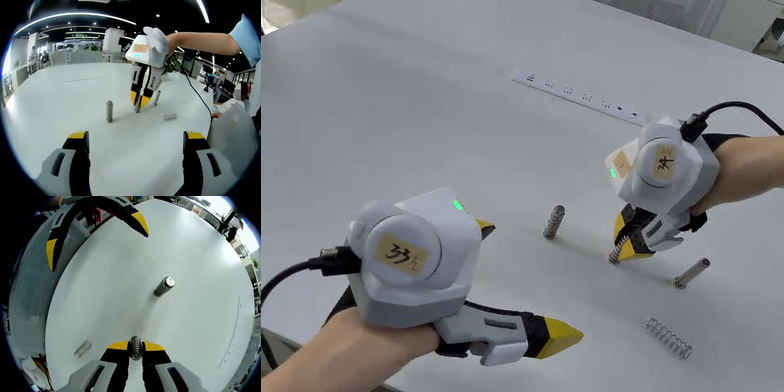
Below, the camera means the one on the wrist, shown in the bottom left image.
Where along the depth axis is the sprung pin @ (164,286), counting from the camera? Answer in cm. 10.5 centimetres
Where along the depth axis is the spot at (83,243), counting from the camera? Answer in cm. 16.9 centimetres
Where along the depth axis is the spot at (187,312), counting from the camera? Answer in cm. 14.5 centimetres
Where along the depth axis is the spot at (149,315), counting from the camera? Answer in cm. 14.5 centimetres
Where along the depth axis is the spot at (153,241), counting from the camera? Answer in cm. 16.8 centimetres
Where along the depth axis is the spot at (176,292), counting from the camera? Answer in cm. 15.0 centimetres
